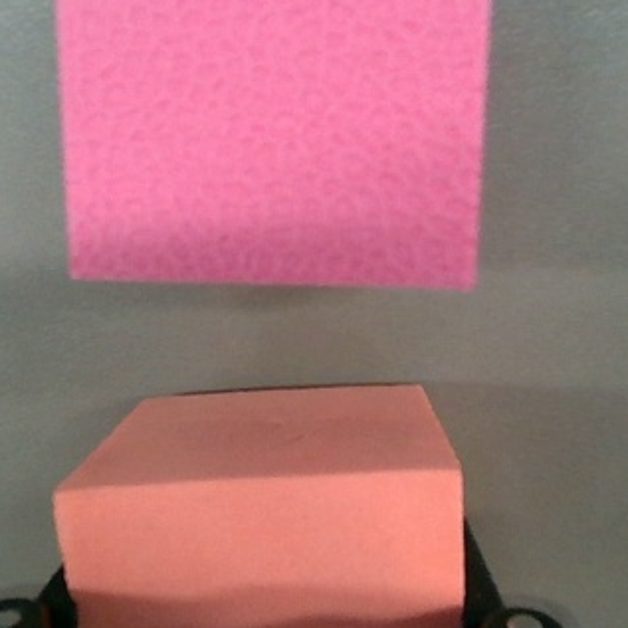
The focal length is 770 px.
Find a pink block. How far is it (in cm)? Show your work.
Location: (276, 4)
Opposite edges: (60, 65), (486, 65)
Apparent span = 486 - 60 = 426 px
Real span: about 5.7 cm
Distance = focal length * real span / apparent span = 770 * 5.7 / 426 = 10.3 cm
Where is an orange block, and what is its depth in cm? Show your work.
Location: (262, 539)
Opposite edges: (66, 566), (462, 566)
Apparent span = 462 - 66 = 396 px
Real span: about 6.1 cm
Distance = focal length * real span / apparent span = 770 * 6.1 / 396 = 11.9 cm
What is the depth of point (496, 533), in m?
0.179
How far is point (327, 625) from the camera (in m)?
0.120
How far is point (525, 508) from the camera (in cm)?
17.7
